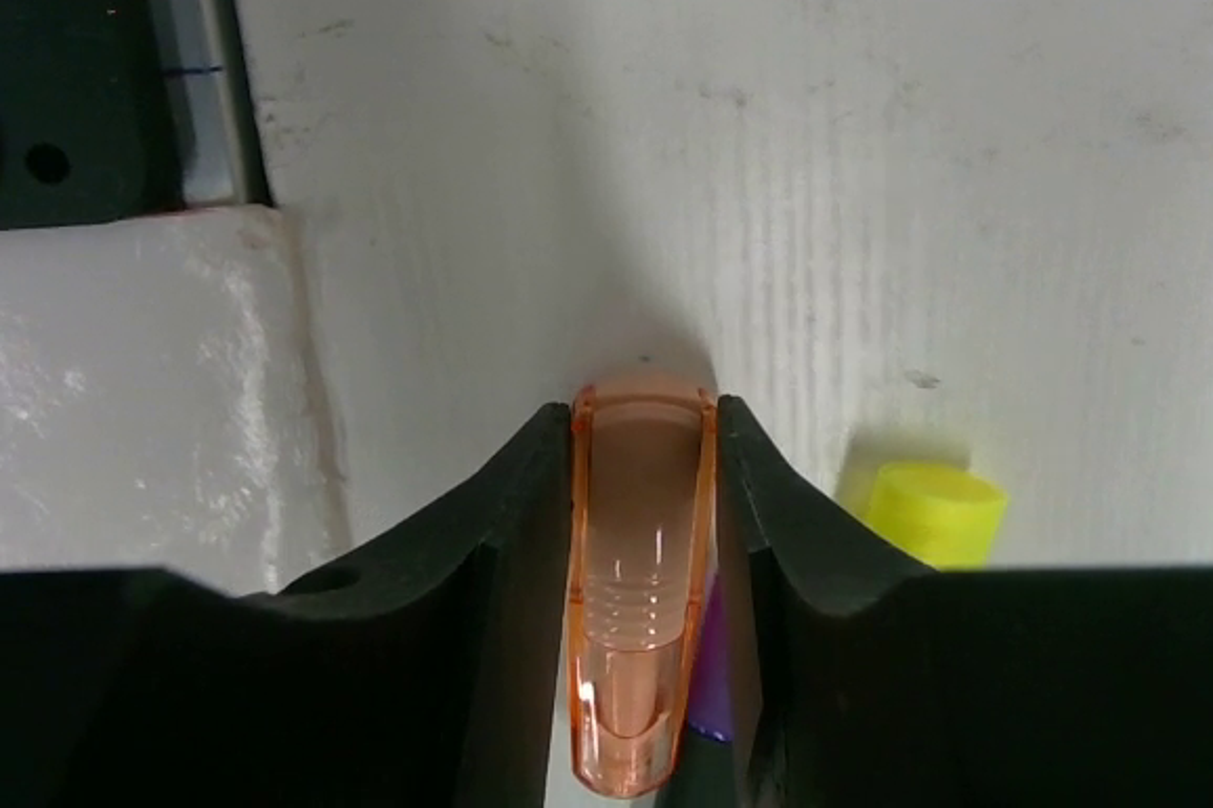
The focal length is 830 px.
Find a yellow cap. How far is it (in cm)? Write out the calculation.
Location: (930, 508)
Edges: (873, 492), (994, 534)
Span in the image = √((994 − 873)² + (534 − 492)²) = 128 px
True span ≈ 2.5 cm
Distance = focal length × true span / span in the image = 830 × 2.5 / 128 = 16.2 cm
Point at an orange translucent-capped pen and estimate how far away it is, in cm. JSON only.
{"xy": [645, 429], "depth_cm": 14.2}
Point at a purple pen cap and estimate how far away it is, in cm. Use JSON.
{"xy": [710, 704], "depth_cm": 15.9}
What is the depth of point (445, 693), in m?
0.06
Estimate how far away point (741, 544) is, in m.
0.09
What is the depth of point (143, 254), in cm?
13.6
